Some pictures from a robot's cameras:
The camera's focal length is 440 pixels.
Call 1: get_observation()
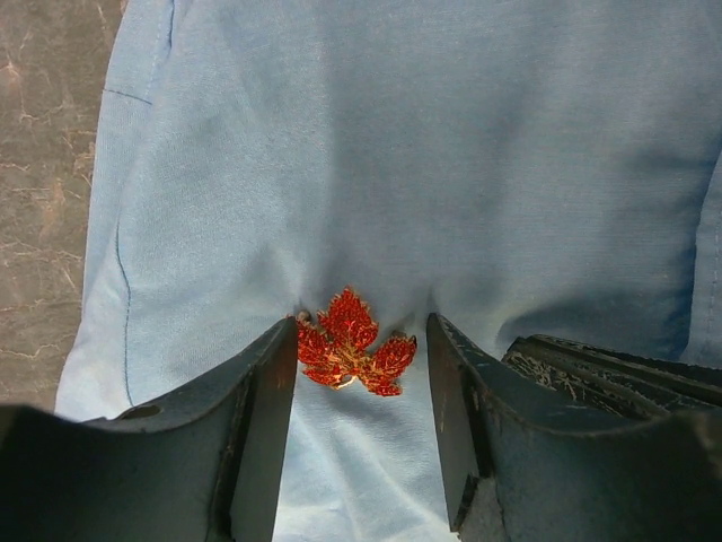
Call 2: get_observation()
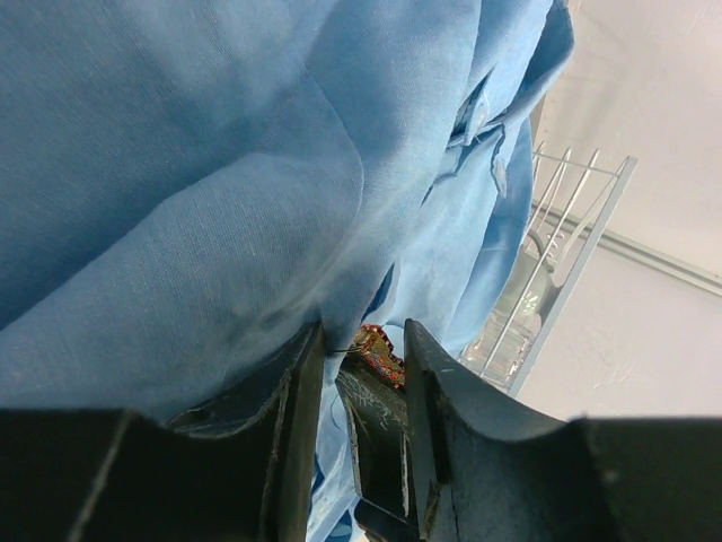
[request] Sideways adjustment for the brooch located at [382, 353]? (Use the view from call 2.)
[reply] Right by 0.7 cm.
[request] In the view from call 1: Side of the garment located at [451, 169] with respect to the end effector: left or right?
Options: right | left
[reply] right
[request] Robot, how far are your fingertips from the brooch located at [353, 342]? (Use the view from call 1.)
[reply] 0.6 cm.
